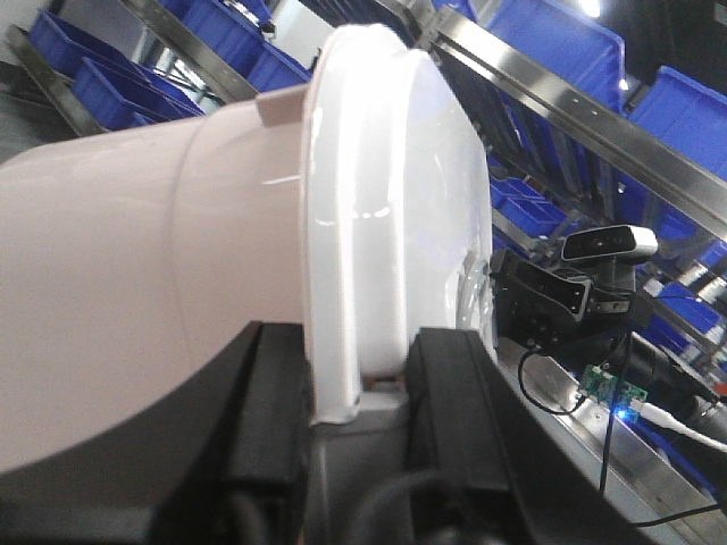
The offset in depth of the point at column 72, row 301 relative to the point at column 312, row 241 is 50 millimeters.
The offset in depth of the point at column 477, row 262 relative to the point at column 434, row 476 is 96 millimeters.
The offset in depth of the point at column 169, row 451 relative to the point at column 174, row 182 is -73 millimeters.
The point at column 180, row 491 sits 61 millimeters from the camera.
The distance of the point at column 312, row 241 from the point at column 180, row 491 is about 49 millimeters.
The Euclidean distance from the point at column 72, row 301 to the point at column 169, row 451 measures 96 millimeters.
